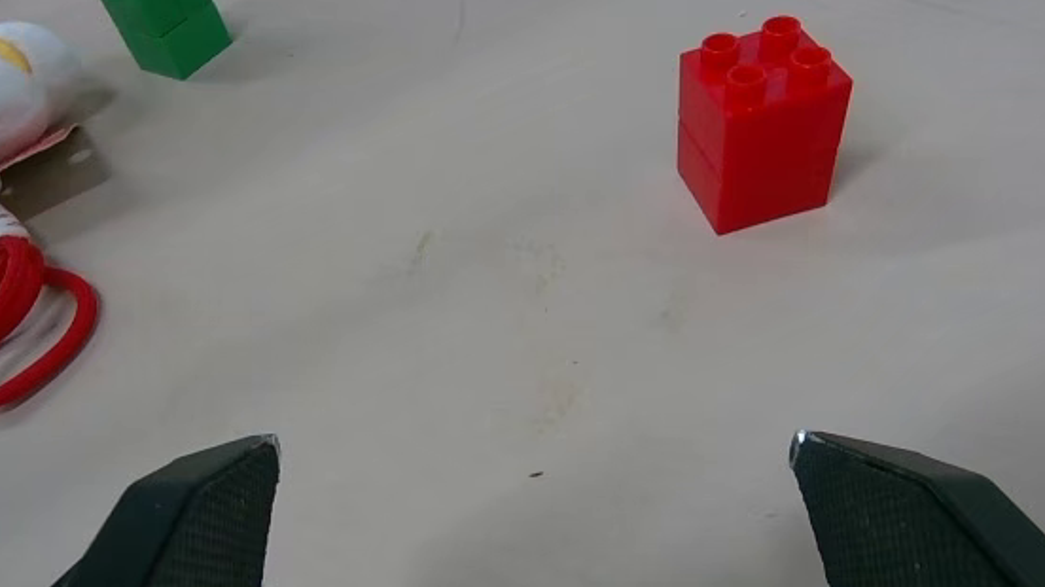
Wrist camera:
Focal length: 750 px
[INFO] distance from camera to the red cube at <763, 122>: 0.169 meters
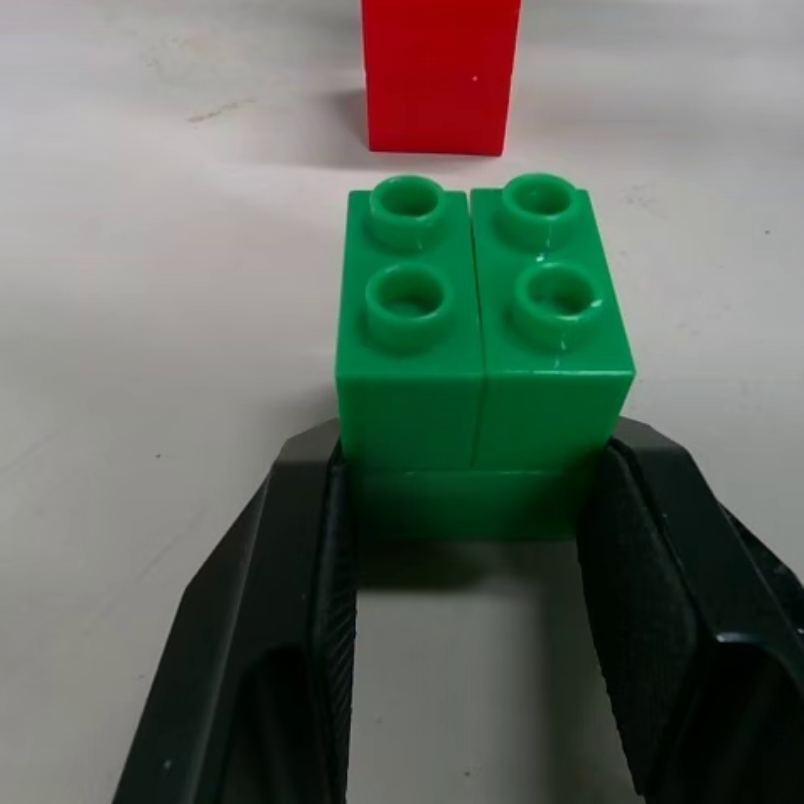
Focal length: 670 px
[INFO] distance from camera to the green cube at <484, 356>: 0.074 meters
